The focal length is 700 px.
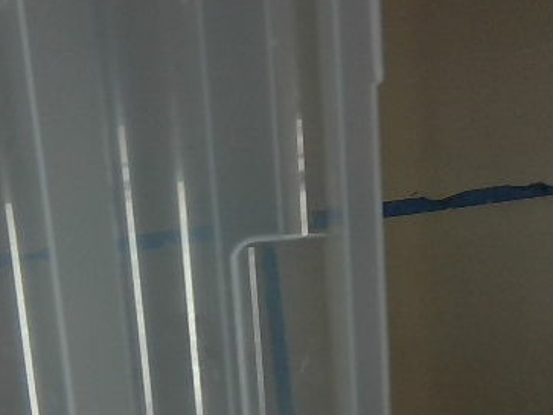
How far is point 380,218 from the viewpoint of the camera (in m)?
0.45

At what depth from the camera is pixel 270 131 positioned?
43.8cm

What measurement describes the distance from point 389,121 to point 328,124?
0.124 ft

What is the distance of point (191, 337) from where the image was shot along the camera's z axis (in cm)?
45.3

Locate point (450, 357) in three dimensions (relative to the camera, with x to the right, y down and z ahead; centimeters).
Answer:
(11.4, 9.9, 46.7)

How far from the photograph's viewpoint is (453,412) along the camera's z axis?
473mm

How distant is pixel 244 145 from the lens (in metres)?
0.44

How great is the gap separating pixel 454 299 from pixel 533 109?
130mm

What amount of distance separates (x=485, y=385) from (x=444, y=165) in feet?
0.49

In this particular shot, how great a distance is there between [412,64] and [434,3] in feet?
0.12

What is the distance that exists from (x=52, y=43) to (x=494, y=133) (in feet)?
0.91

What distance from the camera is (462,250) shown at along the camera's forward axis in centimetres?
45.8

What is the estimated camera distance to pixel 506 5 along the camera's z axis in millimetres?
438

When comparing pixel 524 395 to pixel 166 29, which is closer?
pixel 166 29

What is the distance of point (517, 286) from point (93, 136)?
28.7 centimetres

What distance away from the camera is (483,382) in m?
0.47

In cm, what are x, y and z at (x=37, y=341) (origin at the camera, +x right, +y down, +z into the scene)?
(-15.4, 8.6, 44.5)

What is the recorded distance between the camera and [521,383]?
0.47 metres

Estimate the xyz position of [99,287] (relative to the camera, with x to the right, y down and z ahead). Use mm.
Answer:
(-113, 51, 444)
